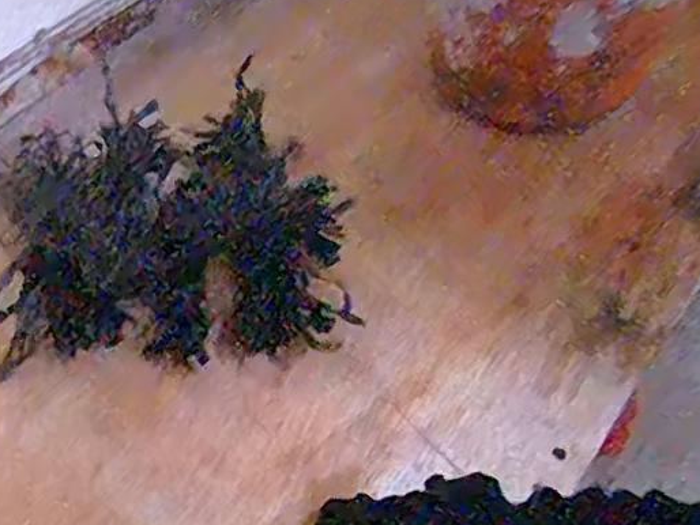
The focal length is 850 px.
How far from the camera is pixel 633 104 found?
575 mm

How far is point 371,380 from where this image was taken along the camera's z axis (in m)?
0.49

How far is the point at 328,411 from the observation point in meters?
0.47

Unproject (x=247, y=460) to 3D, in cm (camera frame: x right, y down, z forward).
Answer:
(-5.6, 10.8, 45.3)

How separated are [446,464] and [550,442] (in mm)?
60

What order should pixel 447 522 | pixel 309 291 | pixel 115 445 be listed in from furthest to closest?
pixel 309 291
pixel 115 445
pixel 447 522

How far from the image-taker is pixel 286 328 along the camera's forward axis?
50.4cm

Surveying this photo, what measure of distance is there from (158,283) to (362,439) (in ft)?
0.51

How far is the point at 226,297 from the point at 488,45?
9.90 inches

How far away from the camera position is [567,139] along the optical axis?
24.82 inches

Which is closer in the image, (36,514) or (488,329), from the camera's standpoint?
(36,514)

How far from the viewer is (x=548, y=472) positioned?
45.3cm

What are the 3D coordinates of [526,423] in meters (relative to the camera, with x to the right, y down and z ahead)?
(0.098, 0.090, 0.472)

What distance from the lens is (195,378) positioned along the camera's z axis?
486 mm

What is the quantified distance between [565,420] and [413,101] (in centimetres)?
30.1

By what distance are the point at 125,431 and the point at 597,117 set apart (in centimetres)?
37.7

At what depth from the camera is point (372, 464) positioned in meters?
0.45

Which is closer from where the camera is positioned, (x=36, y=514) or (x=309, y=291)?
(x=36, y=514)

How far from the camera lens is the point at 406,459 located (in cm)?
45.4

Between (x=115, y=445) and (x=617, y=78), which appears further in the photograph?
(x=617, y=78)

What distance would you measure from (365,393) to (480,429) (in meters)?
0.07

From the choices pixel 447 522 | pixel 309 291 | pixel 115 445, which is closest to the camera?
pixel 447 522

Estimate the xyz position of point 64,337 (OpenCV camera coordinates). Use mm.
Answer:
(-168, 45, 492)
